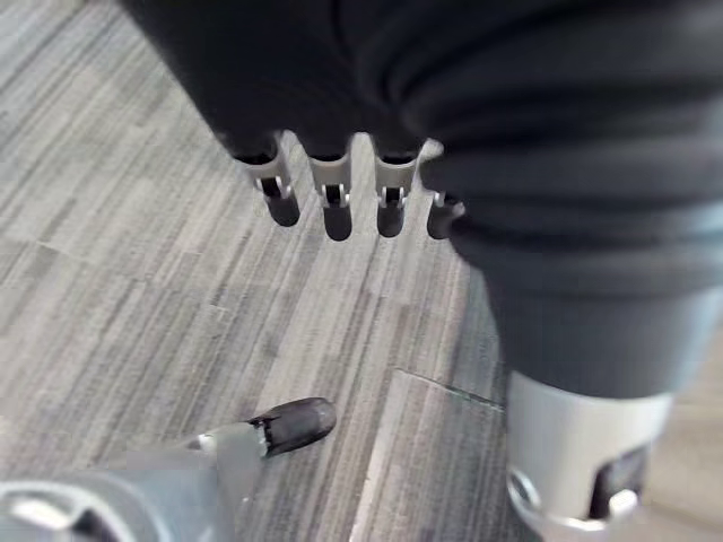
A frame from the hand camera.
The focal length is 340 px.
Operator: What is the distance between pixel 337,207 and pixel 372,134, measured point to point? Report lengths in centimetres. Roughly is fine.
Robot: 9 cm.
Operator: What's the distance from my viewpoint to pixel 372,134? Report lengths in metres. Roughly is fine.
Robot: 0.08 m.
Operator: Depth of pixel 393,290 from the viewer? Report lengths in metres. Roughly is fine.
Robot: 0.64 m.
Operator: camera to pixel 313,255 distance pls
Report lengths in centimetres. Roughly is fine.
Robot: 62 cm.
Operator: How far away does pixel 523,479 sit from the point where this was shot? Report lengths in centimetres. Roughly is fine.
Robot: 8 cm.
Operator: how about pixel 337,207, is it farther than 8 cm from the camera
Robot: Yes.
